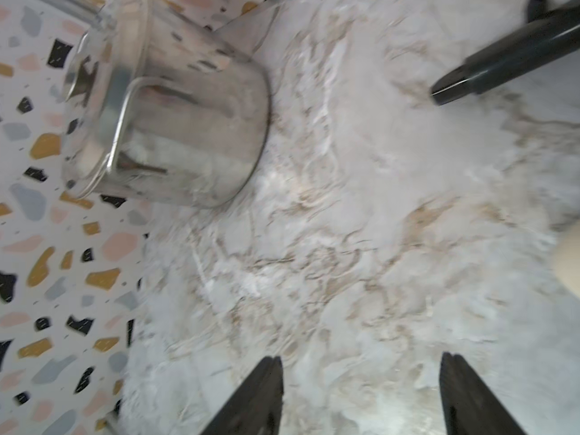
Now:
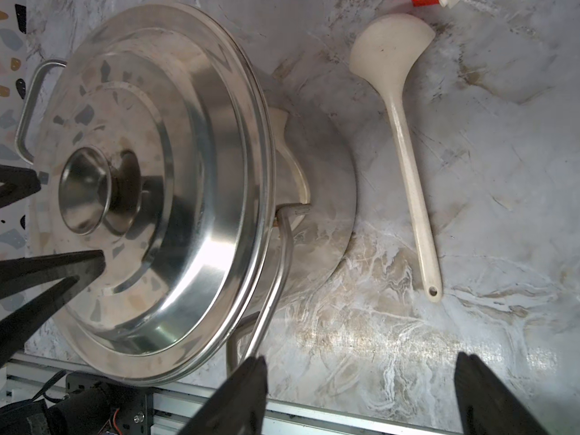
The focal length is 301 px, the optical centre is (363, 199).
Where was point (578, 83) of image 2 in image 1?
out of view
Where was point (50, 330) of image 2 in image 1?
[140, 413]
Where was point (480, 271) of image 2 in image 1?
out of view
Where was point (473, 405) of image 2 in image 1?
on the gripper
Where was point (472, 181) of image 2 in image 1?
out of view
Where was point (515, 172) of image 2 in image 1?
out of view
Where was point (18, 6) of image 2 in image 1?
hidden
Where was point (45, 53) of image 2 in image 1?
hidden
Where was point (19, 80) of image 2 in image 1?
hidden
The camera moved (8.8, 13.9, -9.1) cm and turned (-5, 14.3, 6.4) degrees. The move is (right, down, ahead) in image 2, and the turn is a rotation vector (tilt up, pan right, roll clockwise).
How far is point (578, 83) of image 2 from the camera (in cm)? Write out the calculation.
In image 1: out of view, so can't triangulate
Depth: about 26.7 cm
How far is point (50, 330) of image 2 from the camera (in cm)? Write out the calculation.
In image 1: (140, 413)
Lens distortion: small, but non-square pixels can throw off triangulation
Depth: about 54.5 cm
